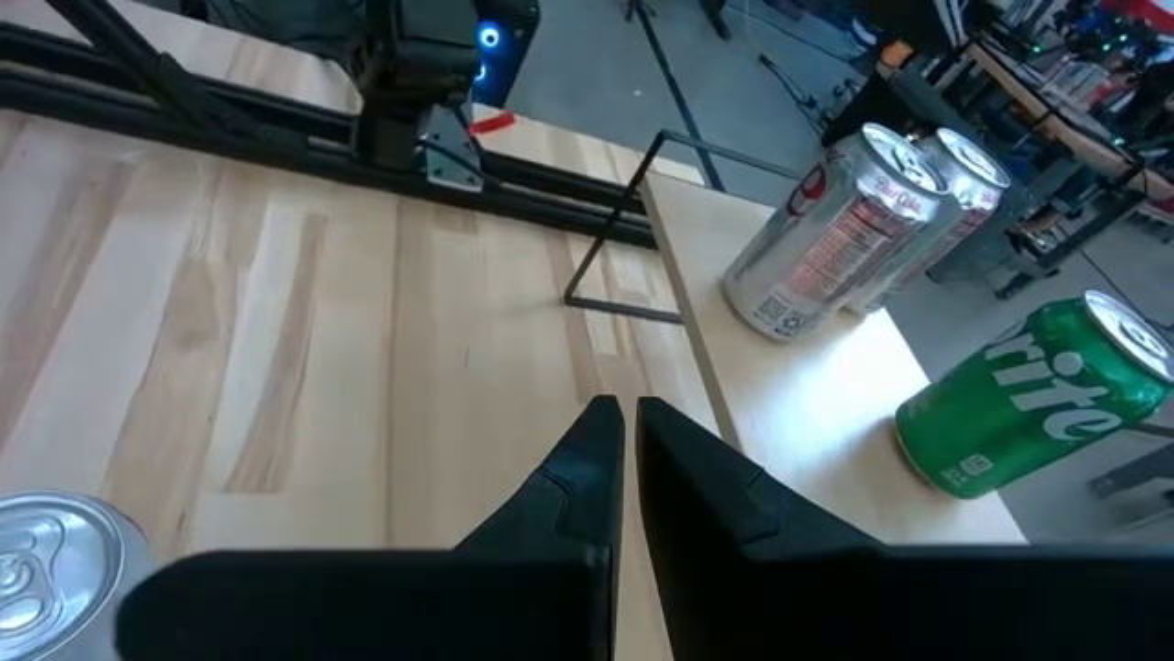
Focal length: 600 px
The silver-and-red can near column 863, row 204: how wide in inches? Approximately 2.5 inches.
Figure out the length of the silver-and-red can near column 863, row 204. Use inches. Approximately 5.2 inches.
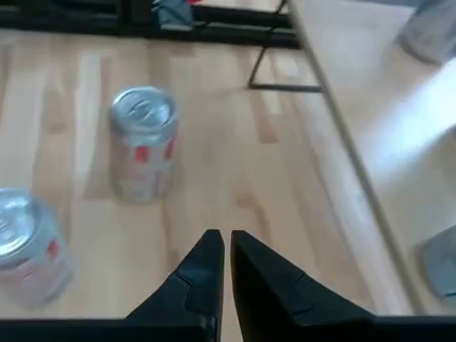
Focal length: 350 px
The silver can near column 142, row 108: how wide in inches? Approximately 2.2 inches.
